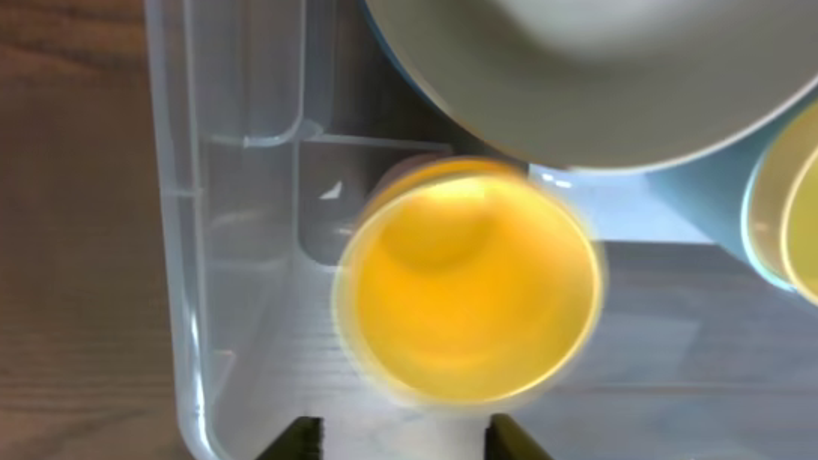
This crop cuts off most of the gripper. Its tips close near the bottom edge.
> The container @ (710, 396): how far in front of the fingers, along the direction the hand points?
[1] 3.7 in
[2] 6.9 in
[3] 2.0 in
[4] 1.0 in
[2]
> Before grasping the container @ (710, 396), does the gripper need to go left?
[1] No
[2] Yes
[1]
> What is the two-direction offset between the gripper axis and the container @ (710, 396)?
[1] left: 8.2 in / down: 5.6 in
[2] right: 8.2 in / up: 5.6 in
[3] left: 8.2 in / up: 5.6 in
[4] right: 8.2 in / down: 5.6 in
[4]
